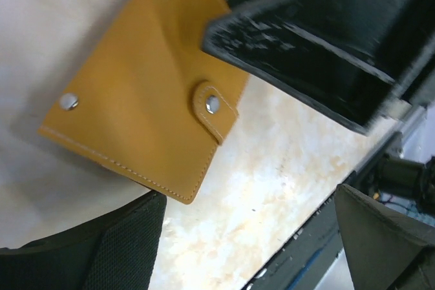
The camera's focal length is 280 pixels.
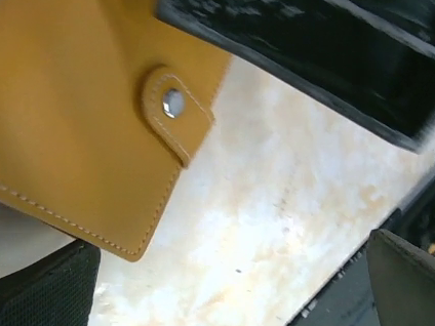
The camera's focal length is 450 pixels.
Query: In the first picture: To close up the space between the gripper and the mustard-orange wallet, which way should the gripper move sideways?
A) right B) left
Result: B
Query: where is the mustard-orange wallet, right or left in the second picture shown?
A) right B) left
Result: B
